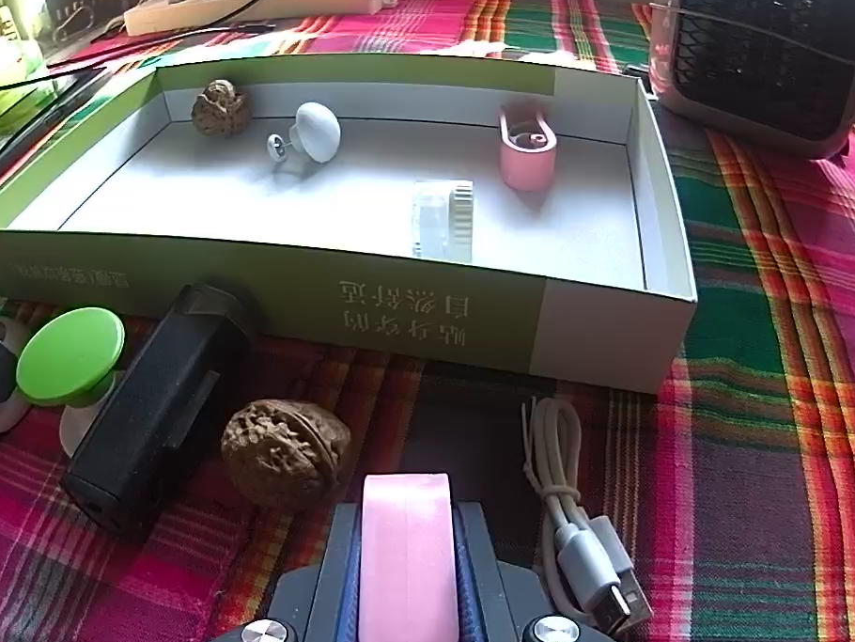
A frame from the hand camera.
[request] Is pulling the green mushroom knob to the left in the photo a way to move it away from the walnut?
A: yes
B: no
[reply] A
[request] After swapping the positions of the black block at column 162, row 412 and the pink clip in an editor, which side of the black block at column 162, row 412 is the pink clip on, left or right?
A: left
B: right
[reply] A
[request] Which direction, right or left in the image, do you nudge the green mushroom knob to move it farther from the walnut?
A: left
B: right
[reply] A
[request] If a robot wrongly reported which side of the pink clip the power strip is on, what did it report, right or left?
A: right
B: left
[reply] A
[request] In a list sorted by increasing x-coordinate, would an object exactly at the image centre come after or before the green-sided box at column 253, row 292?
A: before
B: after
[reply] B
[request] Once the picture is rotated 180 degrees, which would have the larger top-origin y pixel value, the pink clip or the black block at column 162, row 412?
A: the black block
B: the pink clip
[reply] A
